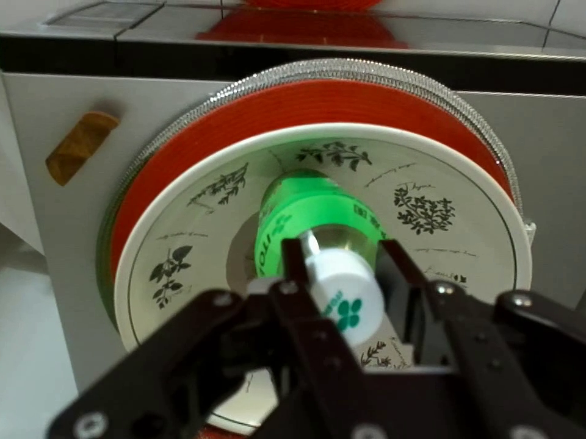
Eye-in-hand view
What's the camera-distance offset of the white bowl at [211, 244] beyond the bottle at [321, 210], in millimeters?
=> 192 millimeters
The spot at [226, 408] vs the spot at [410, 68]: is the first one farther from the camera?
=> Yes
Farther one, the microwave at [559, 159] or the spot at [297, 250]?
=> The microwave at [559, 159]
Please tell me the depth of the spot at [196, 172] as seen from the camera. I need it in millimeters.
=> 289 millimeters
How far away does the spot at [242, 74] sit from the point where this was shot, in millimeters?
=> 336 millimeters
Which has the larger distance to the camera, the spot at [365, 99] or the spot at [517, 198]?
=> The spot at [517, 198]
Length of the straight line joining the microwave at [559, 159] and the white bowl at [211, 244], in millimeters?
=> 307 millimeters
